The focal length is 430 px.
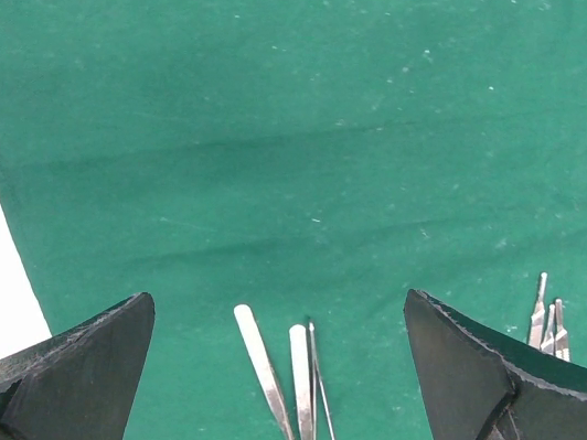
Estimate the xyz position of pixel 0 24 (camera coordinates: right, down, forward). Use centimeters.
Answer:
(-13.1, -8.7, 19.4)

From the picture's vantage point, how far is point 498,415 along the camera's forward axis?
0.261 ft

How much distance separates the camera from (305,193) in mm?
238

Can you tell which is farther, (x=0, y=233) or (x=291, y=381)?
(x=291, y=381)

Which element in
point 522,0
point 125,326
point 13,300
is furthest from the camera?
point 13,300

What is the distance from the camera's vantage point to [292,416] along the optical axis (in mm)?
298

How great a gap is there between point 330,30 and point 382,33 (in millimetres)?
26

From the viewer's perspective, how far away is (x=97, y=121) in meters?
0.213

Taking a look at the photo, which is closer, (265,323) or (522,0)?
(522,0)

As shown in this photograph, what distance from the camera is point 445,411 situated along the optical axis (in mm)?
108

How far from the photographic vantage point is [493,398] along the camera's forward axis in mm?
81

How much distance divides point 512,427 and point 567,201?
22.6 centimetres

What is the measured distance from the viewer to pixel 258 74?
213mm

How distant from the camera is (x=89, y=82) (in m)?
0.206

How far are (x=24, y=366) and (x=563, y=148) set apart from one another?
0.270m

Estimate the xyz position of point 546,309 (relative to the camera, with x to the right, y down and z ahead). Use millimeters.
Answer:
(172, 61, 286)

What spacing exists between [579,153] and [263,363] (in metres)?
0.231

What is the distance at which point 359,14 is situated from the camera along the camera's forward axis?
207 mm

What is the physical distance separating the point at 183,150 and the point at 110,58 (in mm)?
53

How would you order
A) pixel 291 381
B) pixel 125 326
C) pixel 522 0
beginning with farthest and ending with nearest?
1. pixel 291 381
2. pixel 522 0
3. pixel 125 326

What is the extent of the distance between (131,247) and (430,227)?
17.1cm

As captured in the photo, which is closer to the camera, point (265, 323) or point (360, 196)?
point (360, 196)

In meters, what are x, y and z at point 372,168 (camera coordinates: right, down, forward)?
(0.043, -0.028, 0.236)
